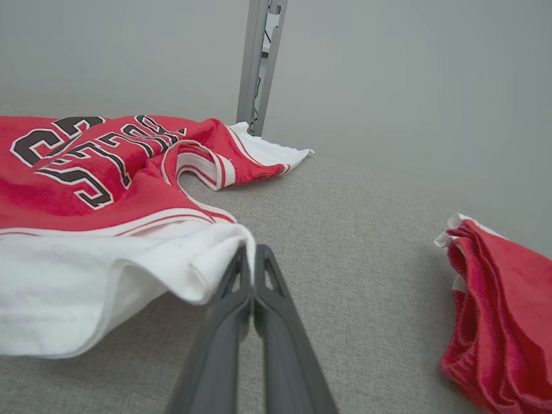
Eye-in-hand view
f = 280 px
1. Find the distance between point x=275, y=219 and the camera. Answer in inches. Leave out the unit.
10.1
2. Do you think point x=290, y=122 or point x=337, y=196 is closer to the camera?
point x=337, y=196
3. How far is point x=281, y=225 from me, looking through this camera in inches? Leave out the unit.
9.9
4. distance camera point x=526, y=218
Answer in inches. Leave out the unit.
27.2
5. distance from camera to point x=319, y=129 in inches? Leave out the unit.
26.4
